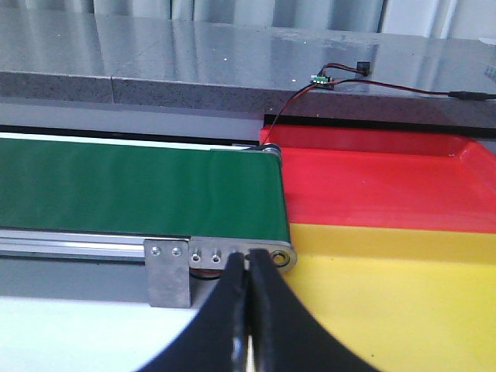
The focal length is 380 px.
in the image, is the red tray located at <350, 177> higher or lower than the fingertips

higher

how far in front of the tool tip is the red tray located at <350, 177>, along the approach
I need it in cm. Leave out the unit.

38.7

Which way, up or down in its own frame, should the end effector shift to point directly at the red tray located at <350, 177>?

down

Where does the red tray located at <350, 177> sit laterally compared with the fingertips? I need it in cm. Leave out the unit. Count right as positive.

13.7

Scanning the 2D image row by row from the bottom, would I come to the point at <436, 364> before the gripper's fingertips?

yes

